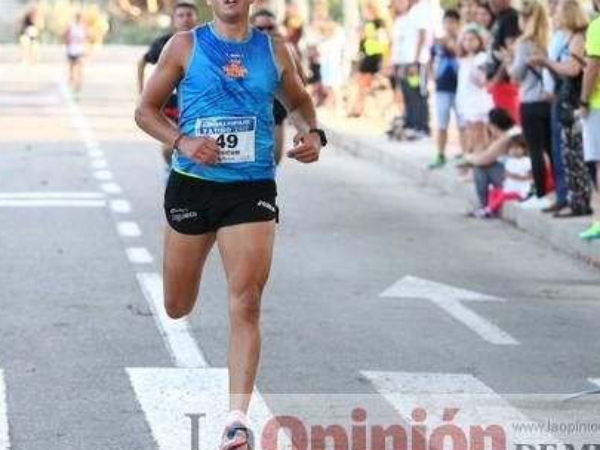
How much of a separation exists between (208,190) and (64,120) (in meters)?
26.4

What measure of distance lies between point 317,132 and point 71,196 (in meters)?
12.2

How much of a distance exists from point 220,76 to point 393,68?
21.1m

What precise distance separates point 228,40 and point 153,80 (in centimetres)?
36

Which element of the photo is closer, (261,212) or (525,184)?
(261,212)

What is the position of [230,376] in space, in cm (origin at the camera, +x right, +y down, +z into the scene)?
(-28, 60, 856)

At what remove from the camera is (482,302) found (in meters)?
13.8

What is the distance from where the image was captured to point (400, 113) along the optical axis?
31149 mm

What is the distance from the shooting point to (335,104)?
3800cm

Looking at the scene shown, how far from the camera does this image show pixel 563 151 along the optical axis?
18.2 metres

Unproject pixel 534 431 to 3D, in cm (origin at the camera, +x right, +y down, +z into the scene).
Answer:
(98, 87, 910)

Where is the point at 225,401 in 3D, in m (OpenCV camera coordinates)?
(-0.33, 0.79, 9.64)

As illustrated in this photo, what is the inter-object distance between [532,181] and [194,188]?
11592mm

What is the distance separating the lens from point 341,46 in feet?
120

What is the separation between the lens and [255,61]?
858 centimetres

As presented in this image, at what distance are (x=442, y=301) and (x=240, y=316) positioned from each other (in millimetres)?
5358

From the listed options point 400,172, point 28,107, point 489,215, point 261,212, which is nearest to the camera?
point 261,212

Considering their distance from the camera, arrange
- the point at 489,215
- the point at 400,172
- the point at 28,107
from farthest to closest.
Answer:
the point at 28,107 → the point at 400,172 → the point at 489,215

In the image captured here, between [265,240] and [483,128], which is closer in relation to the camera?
[265,240]

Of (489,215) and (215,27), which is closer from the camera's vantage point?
(215,27)

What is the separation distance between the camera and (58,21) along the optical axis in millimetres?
78831

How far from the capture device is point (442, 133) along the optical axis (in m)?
24.4

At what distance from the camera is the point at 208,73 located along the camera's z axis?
853 centimetres
